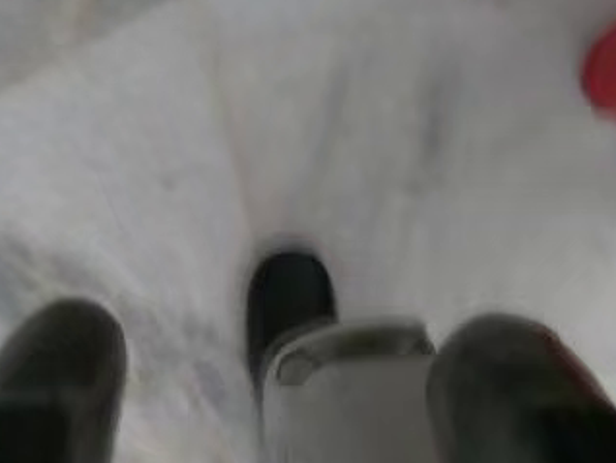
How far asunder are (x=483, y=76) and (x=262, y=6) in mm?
186

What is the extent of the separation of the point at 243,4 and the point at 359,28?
9.5 centimetres

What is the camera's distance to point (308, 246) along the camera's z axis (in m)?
0.632

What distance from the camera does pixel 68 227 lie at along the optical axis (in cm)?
61.0

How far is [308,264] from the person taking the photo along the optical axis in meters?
0.618

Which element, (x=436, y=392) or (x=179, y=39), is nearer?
(x=436, y=392)

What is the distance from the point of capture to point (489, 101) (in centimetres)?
66.2

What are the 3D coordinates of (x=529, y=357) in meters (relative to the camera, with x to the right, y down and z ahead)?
(0.024, 0.014, 0.088)

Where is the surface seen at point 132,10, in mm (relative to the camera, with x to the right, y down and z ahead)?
(-141, -175, 634)

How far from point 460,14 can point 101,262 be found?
0.350 meters

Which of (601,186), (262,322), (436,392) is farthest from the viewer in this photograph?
(601,186)

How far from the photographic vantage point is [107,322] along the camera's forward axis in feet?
0.326

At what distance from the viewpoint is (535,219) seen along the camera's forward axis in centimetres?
65.7

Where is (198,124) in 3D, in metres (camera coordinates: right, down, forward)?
(-0.089, -0.084, 0.631)

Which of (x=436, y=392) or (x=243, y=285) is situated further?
(x=243, y=285)

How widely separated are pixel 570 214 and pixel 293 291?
0.237 metres

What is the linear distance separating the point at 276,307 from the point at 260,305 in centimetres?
1.4

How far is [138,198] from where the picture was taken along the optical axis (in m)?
0.619

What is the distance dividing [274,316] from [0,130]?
26.2 cm

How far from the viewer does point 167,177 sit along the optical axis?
0.624 meters

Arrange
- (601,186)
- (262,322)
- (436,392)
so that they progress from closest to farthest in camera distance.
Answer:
(436,392) < (262,322) < (601,186)

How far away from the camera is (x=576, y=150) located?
667mm

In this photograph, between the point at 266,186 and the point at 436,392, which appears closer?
the point at 436,392
